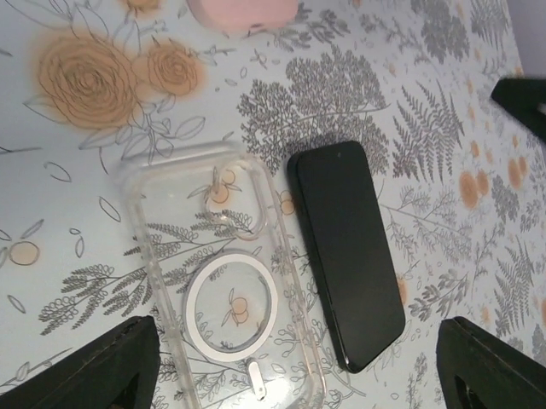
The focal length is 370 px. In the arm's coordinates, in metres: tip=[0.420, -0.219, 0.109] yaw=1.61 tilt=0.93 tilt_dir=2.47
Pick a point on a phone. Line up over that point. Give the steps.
Phone: at (329, 175)
Going straight down, the gripper lands at: (159, 314)
Offset right in the picture ≈ 0.101 m
Offset up in the picture ≈ 0.082 m
Picture right, in the arm's axes = (cos(yaw), sin(yaw)) = (cos(1.61), sin(1.61)) = (-0.039, 0.999)
Picture up, in the arm's axes = (-sin(yaw), cos(yaw)) = (-0.999, -0.039)
Move = offset right · picture right + offset up · picture up = 0.101 · (-0.039, 0.999) + 0.082 · (-0.999, -0.039) = (-0.086, 0.098) m
Target = tip + move = (0.420, -0.219) + (-0.086, 0.098) = (0.334, -0.121) m
Length of the move = √((-0.086)² + 0.098²) = 0.130 m
Already lined up (within 0.02 m)? 0.130 ≥ 0.02, so no
